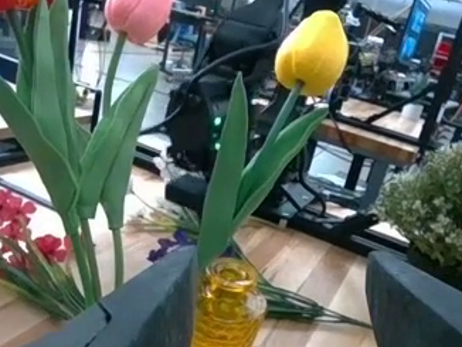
Operator: Quick one: is the yellow tulip at x=311, y=57 under 9.7 centimetres wide? Yes or no?
Robot: yes
Operator: I want to know how far the thin green stem at x=122, y=36 is from the camera. Round it. Spell it out.
Robot: twenty-five centimetres
